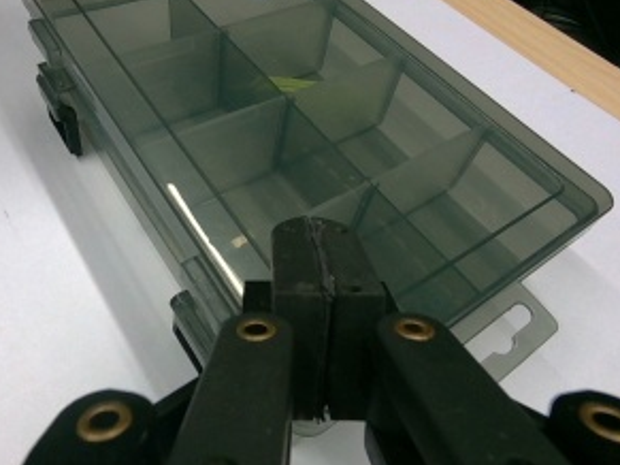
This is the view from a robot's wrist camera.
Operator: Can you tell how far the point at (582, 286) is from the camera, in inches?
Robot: 7.9 inches
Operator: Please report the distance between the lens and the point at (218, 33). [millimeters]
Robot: 190 millimeters
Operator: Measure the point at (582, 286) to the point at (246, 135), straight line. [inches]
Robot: 5.9 inches
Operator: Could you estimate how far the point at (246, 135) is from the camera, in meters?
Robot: 0.174 meters
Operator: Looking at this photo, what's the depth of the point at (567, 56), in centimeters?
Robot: 35.3 centimeters
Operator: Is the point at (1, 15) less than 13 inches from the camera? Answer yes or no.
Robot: yes
